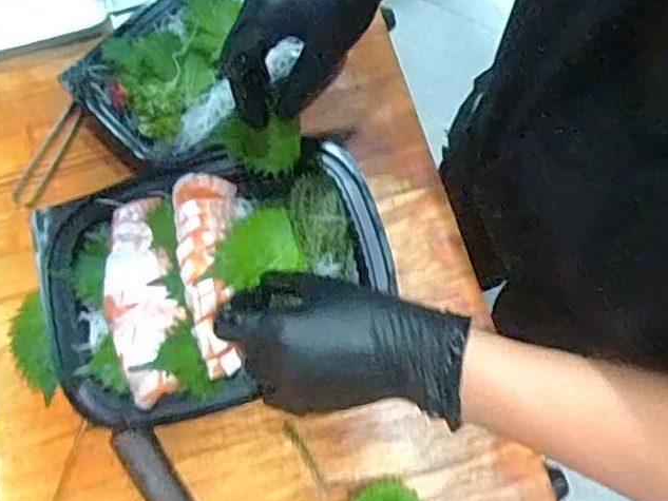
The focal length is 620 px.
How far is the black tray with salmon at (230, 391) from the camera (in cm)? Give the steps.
Edge pixels: (47, 323), (391, 251)
Actual size ≈ 26.2 cm
Size in pixels = sqrt((391 - 47)^2 + (323 - 251)^2) = 351 px
Distance from the camera = focal length * actual size / size in pixels = 620 * 26.2 / 351 = 46.3 cm
